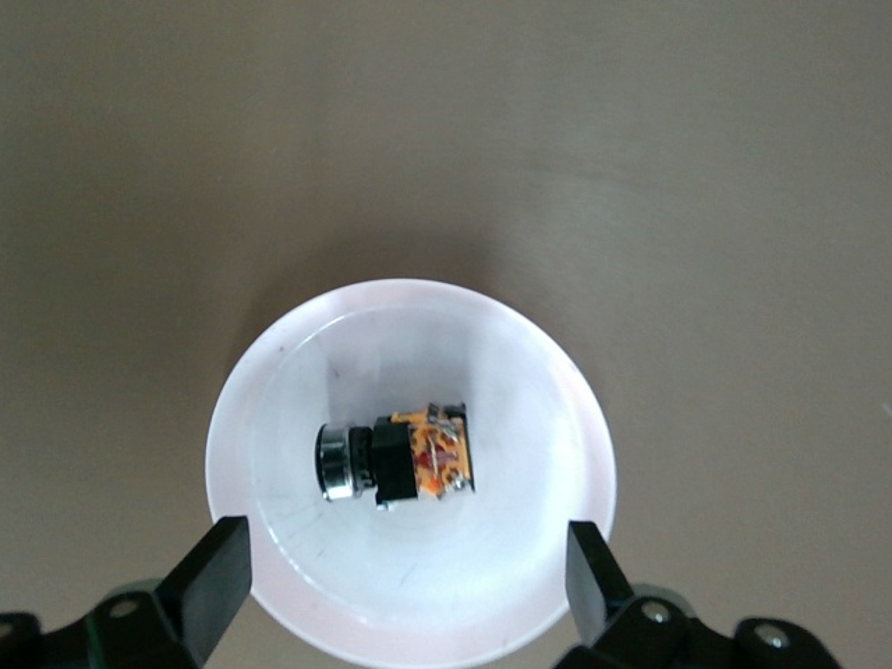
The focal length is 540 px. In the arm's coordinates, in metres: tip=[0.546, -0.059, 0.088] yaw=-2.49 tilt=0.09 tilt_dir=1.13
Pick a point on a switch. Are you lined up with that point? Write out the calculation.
Switch: pixel (413, 459)
Spot straight below the gripper: (433, 454)
Error right in the image: about -0.008 m
Error up in the image: about -0.003 m
Image right, in the arm's axes = (cos(yaw), sin(yaw)) = (cos(-2.49), sin(-2.49)) = (-0.795, -0.606)
Image up, in the arm's axes = (-sin(yaw), cos(yaw)) = (0.606, -0.795)
Move = error right * image right + error up * image up = -0.008 * (-0.795, -0.606) + (-0.003) * (0.606, -0.795) = (0.005, 0.007) m
Target = tip + move = (0.546, -0.059) + (0.005, 0.007) = (0.551, -0.052) m
Length of the move = sqrt(0.005^2 + 0.007^2) = 0.009 m
Lined up (within 0.02 m)? 0.009 < 0.02, so yes
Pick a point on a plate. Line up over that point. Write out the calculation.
Plate: pixel (418, 342)
Spot straight below the gripper: (433, 454)
Error right in the image: about -0.008 m
Error up in the image: about 0.044 m
Image right, in the arm's axes = (cos(yaw), sin(yaw)) = (cos(-2.49), sin(-2.49)) = (-0.795, -0.606)
Image up, in the arm's axes = (-sin(yaw), cos(yaw)) = (0.606, -0.795)
Move = error right * image right + error up * image up = -0.008 * (-0.795, -0.606) + 0.044 * (0.606, -0.795) = (0.033, -0.030) m
Target = tip + move = (0.546, -0.059) + (0.033, -0.030) = (0.579, -0.089) m
Length of the move = sqrt(0.033^2 + (-0.030)^2) = 0.045 m
Lined up to begin with (within 0.02 m)? 0.045 >= 0.02, so no
